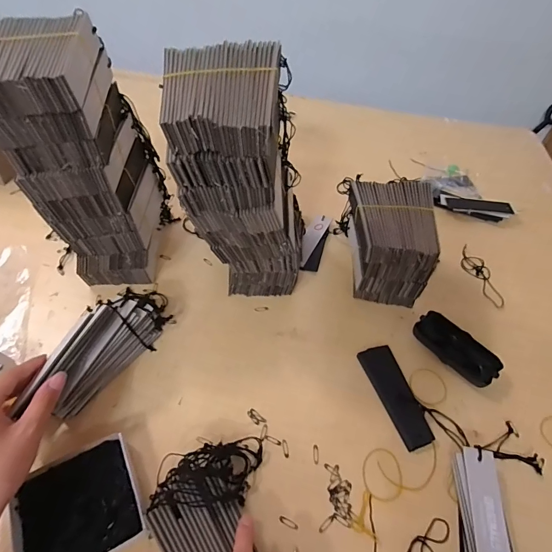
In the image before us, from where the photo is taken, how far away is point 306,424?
1.381ft

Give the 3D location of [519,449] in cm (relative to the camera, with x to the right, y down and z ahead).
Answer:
(27.9, 19.8, 41.9)

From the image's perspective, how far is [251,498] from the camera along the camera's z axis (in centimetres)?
37.2

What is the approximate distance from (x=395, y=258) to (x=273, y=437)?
256 mm

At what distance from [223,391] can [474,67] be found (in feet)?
5.416

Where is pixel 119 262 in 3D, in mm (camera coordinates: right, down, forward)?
(-215, -19, 500)

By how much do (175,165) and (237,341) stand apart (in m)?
0.250

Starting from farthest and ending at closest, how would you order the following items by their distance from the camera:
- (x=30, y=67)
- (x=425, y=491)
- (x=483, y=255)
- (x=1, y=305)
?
(x=483, y=255)
(x=1, y=305)
(x=425, y=491)
(x=30, y=67)

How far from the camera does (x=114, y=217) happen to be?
0.443 m

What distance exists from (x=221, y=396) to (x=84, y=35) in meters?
0.413

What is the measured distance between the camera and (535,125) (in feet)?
4.316

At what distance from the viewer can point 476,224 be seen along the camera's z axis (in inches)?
26.87

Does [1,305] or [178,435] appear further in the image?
[1,305]

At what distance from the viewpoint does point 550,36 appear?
131.0cm

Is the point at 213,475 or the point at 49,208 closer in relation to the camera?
the point at 213,475

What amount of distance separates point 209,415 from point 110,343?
13.8 centimetres

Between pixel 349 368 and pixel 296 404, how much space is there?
0.084m

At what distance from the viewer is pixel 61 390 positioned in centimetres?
35.5

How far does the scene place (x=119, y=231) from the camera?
1.517 ft

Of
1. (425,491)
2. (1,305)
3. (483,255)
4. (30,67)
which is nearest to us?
(30,67)

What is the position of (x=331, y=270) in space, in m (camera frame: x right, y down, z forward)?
(0.089, -0.009, 0.586)

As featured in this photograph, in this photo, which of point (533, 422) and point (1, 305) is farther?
point (1, 305)

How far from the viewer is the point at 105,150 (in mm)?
395
